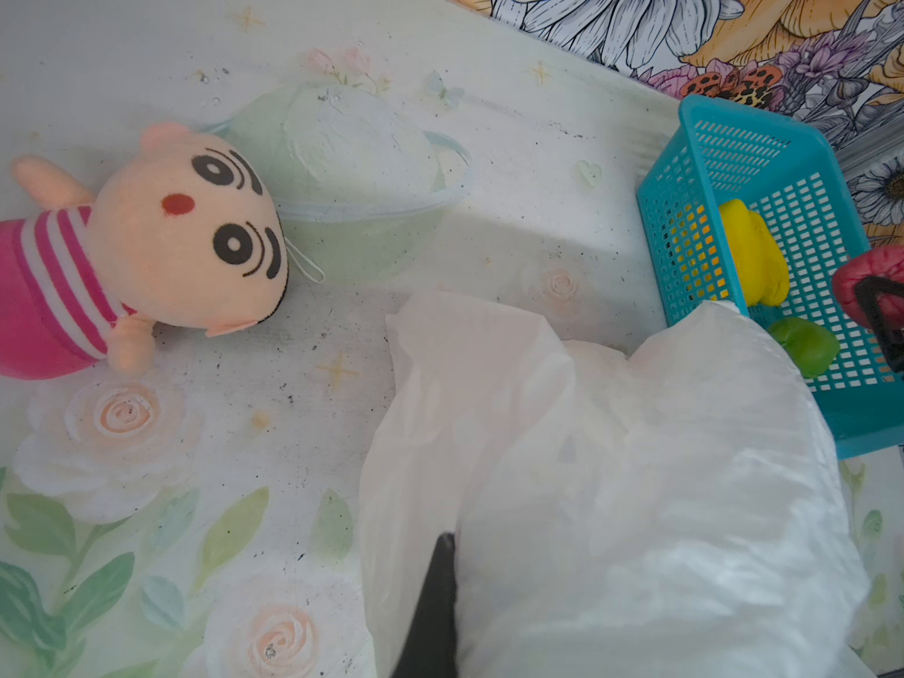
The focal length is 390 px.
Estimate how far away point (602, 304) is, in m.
0.433
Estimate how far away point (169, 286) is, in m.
0.221
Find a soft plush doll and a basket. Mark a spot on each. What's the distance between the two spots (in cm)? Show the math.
Soft plush doll: at (51, 290), depth ≈ 21.2 cm
Basket: at (746, 153), depth ≈ 49.6 cm
Difference in the image plane ≈ 61.8 cm
Depth difference = 49.6 - 21.2 = 28.4 cm
Total distance = sqrt(difference in the image plane^2 + depth difference^2) = sqrt(61.8^2 + 28.4^2) = 68.0 cm
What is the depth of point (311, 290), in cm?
32.1
